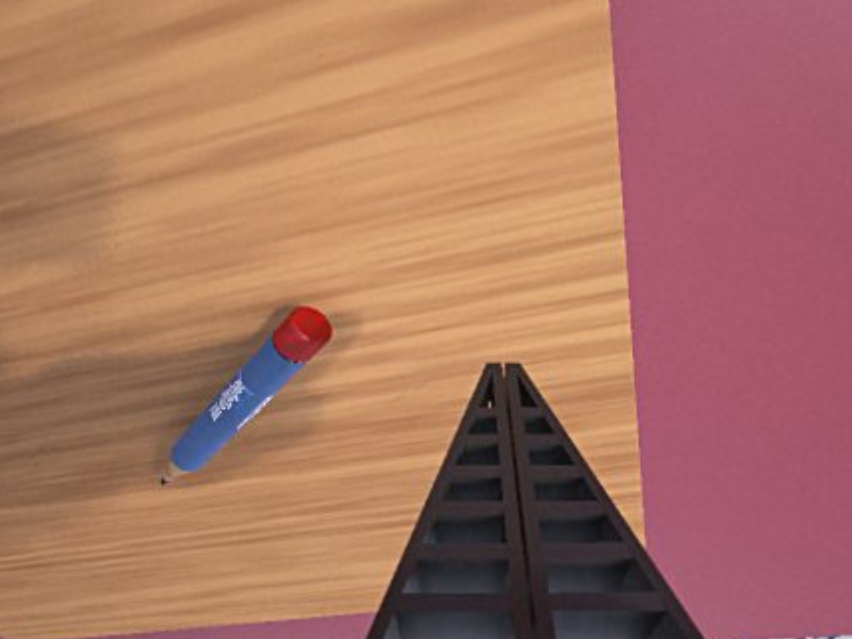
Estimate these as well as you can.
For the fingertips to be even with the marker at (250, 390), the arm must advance 4.0cm.
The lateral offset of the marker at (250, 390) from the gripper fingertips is 8.8cm to the left.
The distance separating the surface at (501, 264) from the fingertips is 5.5cm.
